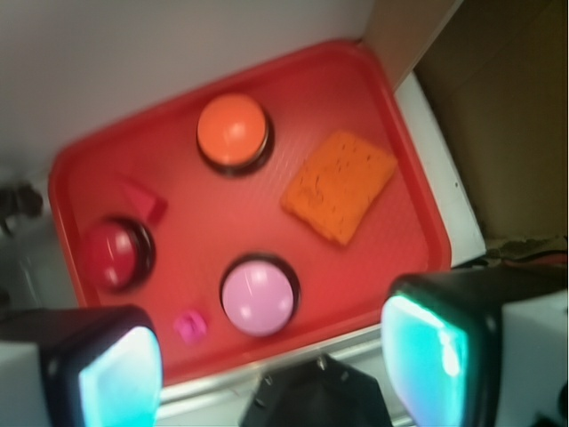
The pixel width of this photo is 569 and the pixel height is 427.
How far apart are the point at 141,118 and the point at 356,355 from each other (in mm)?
355

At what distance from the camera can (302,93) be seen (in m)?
0.332

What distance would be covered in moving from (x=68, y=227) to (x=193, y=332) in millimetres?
190

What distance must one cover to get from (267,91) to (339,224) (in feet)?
0.572

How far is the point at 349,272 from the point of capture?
1.042 feet

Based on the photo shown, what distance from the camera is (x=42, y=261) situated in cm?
34.1

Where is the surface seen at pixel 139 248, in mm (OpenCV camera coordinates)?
(-141, 33, 312)

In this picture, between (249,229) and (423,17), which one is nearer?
(423,17)

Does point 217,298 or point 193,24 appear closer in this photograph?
point 193,24

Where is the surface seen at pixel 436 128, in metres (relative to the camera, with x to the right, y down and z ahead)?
(0.190, -0.102, 0.325)

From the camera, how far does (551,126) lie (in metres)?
0.214

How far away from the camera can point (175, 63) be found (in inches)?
11.20

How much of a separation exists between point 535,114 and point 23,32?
1.358 feet

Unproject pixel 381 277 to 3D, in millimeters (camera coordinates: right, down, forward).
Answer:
(121, 65, 316)

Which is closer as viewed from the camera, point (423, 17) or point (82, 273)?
point (423, 17)

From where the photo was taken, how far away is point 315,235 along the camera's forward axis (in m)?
0.322

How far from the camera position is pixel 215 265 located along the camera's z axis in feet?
1.068

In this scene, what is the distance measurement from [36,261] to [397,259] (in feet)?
1.400

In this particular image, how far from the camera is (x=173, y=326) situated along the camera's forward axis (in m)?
0.324

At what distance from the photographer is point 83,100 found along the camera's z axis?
284mm
